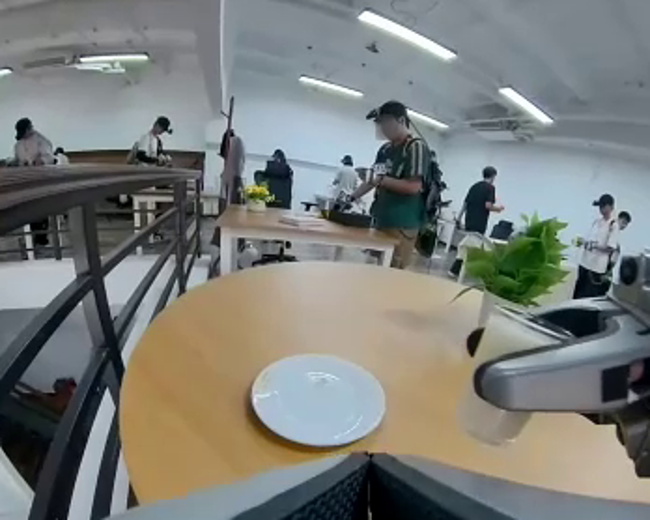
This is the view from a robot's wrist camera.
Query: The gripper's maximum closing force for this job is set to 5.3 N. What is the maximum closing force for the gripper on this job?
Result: The maximum closing force is 5.3 N.
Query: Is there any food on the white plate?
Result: No, the white plate is empty.
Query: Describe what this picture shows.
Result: A robot gripper holds a pale container over a round wooden table with a white plate and a green plant, while several people stand or work in a large room behind it.
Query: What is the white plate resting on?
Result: The white plate is on the round wooden table.
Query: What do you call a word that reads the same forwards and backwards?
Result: A palindrome
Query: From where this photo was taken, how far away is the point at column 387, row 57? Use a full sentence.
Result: Relative to the camera, the point at column 387, row 57 sits at a depth of 458 cm.
